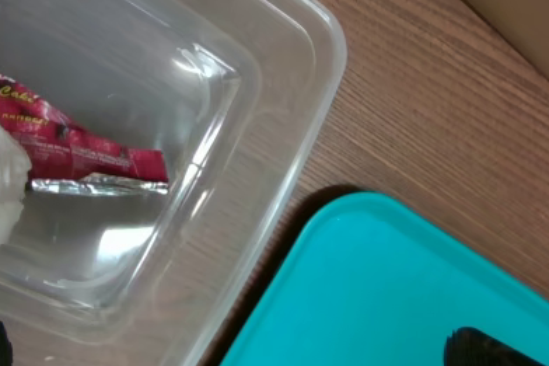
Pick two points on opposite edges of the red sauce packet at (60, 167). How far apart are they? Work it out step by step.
Real span ≈ 3.4 cm
Edge pixels: (49, 191), (80, 127)
Apparent span = sqrt((80 - 49)^2 + (191 - 127)^2) = 71 px
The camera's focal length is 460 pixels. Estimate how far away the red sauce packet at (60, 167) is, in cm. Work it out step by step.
Distance from the camera = focal length * real span / apparent span = 460 * 3.4 / 71 = 22.0 cm
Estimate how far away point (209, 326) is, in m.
0.279
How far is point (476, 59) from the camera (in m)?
0.315
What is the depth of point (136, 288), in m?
0.267
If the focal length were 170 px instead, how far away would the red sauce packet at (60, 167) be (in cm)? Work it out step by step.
Distance from the camera = focal length * real span / apparent span = 170 * 3.4 / 71 = 8.1 cm
